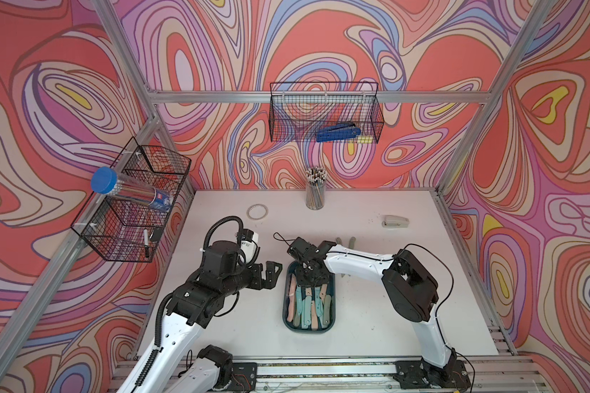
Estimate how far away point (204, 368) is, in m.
0.615
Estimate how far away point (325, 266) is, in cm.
67.4
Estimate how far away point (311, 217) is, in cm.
114.1
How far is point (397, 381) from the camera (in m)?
0.720
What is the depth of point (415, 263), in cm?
55.6
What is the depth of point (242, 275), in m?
0.609
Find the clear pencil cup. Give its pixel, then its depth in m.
(316, 177), 1.023 m
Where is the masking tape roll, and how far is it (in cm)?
(267, 211), 114.7 cm
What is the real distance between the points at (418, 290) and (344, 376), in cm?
40.1
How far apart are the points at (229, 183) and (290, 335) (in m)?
0.742
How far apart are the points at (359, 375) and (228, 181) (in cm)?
93.8
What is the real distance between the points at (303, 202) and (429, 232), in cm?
54.8
